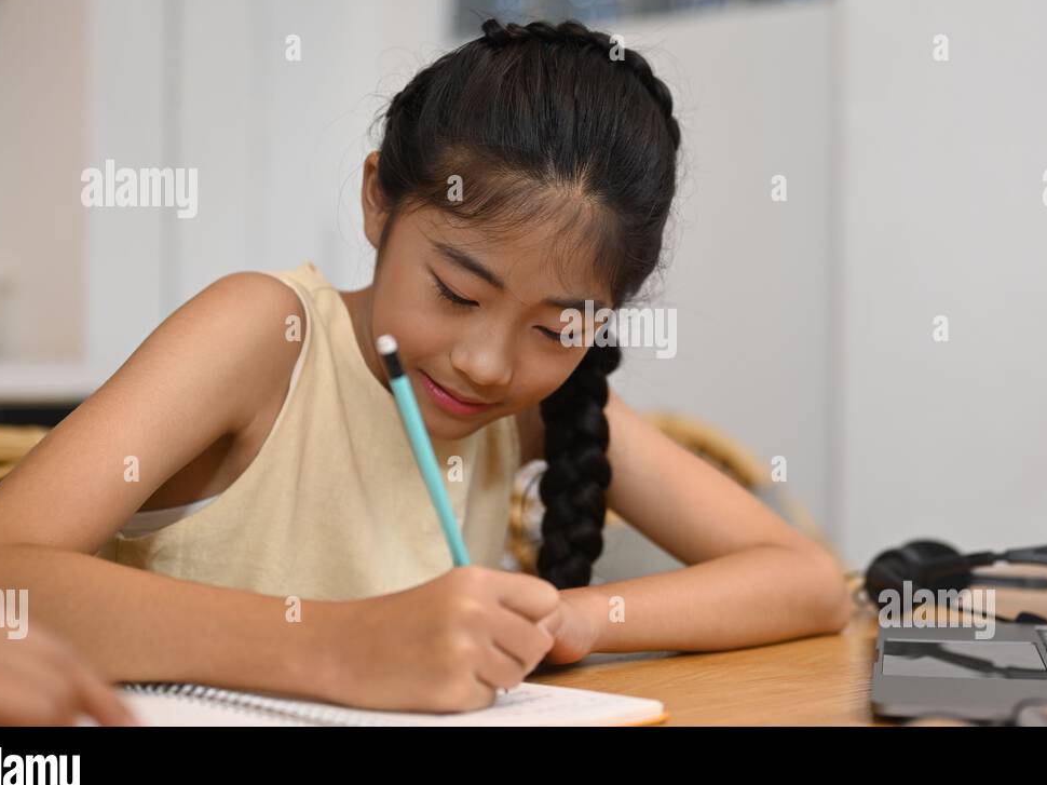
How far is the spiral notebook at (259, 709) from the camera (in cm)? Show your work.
Endpoints: (128, 706), (664, 706)
Physical span ≈ 24.9 cm
Apparent span = 664 - 128 = 536 px
Focal length ≈ 1320 px
Depth = focal length × physical span / apparent span = 1320 × 24.9 / 536 = 61.3 cm
